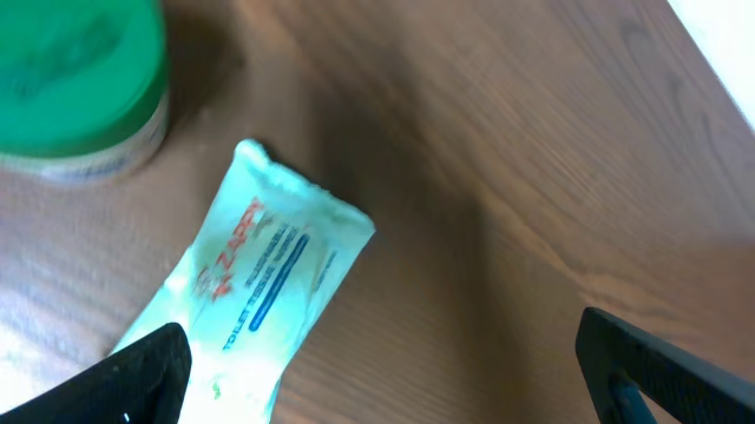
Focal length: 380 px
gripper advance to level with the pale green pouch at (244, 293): 2.6 in
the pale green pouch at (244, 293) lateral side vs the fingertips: left
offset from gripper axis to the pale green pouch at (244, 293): left 2.3 in / down 1.3 in
